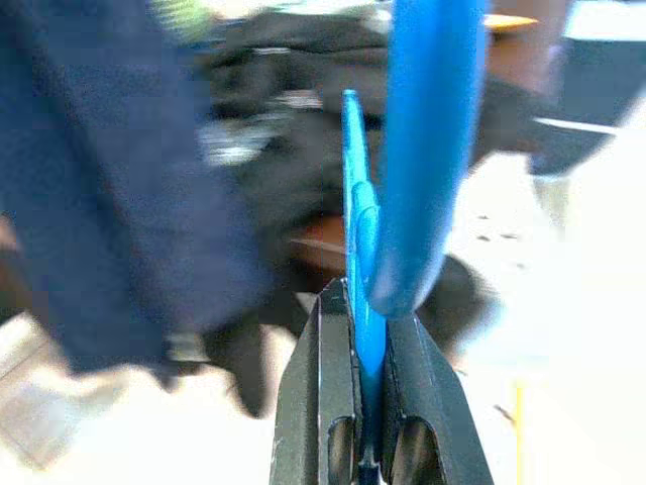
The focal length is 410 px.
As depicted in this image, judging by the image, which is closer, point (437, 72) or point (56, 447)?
point (437, 72)

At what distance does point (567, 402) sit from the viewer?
80.7 centimetres

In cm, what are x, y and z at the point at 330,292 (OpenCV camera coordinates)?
(0.1, 1.2, 8.9)

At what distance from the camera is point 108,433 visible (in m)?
0.885

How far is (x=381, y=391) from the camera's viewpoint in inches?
2.89

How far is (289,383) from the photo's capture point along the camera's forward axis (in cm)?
7.1

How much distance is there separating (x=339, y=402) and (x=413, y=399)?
0.039 ft

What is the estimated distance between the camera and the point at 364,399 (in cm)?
7.4

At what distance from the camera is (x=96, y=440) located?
0.881m

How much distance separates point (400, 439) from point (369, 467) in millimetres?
13

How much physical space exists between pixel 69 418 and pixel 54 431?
0.115ft

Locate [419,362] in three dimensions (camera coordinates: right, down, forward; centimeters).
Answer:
(1.7, 2.2, 7.2)

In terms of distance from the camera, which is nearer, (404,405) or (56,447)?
(404,405)

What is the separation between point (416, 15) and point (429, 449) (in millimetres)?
65

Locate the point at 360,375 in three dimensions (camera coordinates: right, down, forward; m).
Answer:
(0.006, 0.025, 0.073)

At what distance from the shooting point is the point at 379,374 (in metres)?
0.073

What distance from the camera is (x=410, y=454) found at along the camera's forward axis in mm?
67

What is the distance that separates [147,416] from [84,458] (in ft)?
0.454

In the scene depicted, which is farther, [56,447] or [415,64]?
[56,447]

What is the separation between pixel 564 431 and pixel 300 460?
91.1 cm

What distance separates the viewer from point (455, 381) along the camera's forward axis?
72mm
